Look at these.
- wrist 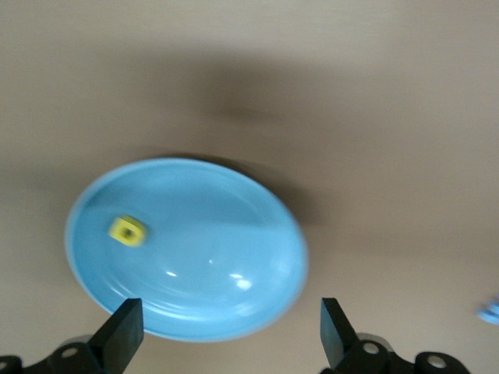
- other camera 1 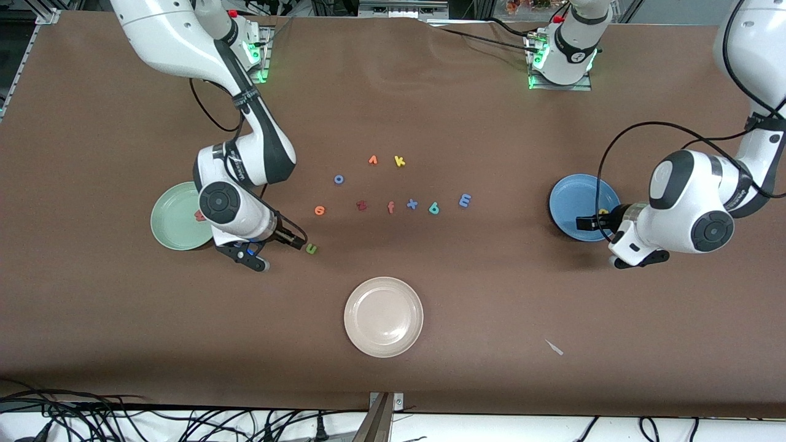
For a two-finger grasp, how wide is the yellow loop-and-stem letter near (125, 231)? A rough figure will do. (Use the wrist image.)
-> 29 mm
